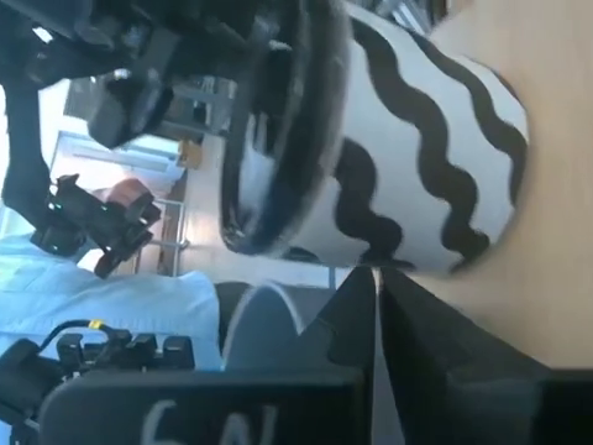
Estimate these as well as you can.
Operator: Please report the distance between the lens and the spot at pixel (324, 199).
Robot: Its depth is about 0.12 meters.
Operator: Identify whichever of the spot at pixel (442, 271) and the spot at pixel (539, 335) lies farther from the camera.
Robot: It would be the spot at pixel (442, 271).
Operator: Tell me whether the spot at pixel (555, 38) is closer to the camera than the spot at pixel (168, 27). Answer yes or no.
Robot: Yes.
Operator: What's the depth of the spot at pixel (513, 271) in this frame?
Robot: It's 0.15 meters away.
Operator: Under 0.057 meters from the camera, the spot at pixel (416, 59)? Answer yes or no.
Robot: No.
